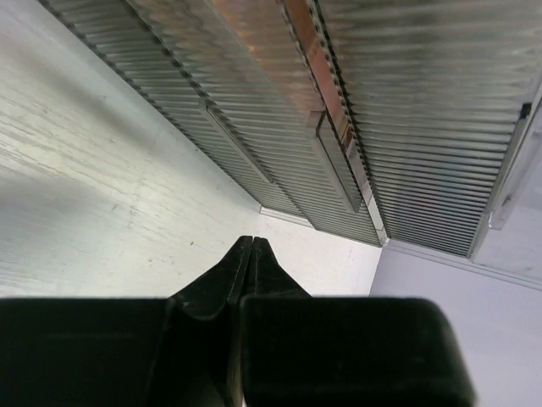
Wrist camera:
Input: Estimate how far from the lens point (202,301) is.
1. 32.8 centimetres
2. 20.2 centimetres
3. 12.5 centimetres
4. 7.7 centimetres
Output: 4
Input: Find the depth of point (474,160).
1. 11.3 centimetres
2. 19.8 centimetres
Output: 1
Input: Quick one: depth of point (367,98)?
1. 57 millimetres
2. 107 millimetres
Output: 2
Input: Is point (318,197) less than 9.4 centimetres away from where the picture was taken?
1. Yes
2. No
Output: 2
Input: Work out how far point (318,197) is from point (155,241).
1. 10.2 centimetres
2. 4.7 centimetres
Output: 1
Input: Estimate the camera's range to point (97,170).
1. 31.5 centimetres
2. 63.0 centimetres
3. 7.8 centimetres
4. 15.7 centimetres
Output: 4
